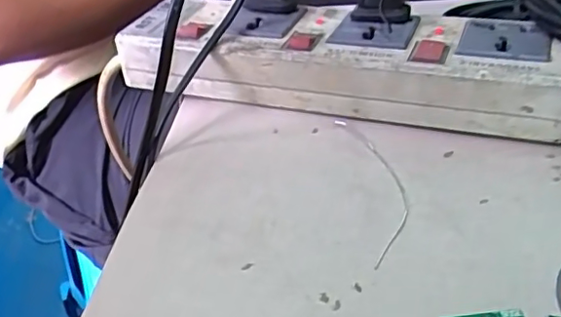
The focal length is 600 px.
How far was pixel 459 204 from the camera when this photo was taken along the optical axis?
22.0 centimetres

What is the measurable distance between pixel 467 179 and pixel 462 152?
2.0 cm

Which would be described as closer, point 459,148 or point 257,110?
point 459,148

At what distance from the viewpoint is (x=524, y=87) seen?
0.233 meters

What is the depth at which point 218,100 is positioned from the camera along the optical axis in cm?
29.2

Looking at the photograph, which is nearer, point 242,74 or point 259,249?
point 259,249

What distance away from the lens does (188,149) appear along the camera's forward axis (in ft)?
0.864

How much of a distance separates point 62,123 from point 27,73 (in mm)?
53

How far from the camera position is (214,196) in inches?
9.13

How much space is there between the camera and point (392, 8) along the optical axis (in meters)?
0.274

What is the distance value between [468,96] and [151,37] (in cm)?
15.0

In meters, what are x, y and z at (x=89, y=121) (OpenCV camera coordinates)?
(-0.163, -0.031, 0.507)

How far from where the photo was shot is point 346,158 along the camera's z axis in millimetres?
245

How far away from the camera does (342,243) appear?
0.206 meters

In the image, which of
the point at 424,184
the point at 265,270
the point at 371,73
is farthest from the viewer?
the point at 371,73

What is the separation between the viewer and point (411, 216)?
0.215m

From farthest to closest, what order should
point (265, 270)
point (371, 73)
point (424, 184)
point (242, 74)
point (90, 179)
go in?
point (90, 179)
point (242, 74)
point (371, 73)
point (424, 184)
point (265, 270)

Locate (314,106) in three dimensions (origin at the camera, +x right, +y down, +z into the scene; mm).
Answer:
(15, -23, 272)

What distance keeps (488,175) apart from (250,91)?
114 millimetres

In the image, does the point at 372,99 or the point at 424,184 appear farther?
the point at 372,99

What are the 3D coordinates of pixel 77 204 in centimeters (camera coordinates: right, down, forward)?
(-18.5, 4.2, 54.4)

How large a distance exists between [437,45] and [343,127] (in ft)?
0.176

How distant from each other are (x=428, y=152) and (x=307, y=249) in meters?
0.073
